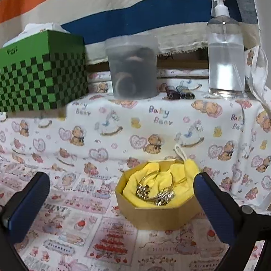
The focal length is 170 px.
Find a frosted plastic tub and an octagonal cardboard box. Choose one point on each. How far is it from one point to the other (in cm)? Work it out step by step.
Frosted plastic tub: pixel (131, 67), depth ≈ 25.9 cm
Octagonal cardboard box: pixel (156, 214), depth ≈ 17.3 cm
Gap across the image ≈ 19.6 cm
Depth gap = 25.9 − 17.3 = 8.6 cm
Straight-line distance = √(gap across the image² + depth gap²) = √(19.6² + 8.6²) = 21.4 cm
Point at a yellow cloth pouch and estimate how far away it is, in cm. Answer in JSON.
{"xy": [151, 172], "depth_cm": 27.1}
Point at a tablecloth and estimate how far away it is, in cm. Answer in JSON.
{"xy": [73, 227], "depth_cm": 19.4}
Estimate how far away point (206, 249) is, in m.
0.14
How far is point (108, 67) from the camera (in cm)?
36.8
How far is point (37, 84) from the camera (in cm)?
25.6
